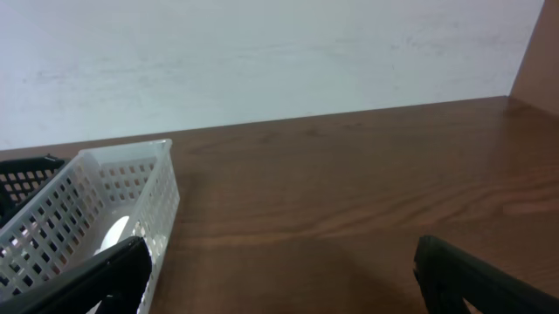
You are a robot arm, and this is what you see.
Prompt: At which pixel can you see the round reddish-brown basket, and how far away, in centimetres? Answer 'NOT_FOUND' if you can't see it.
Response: NOT_FOUND

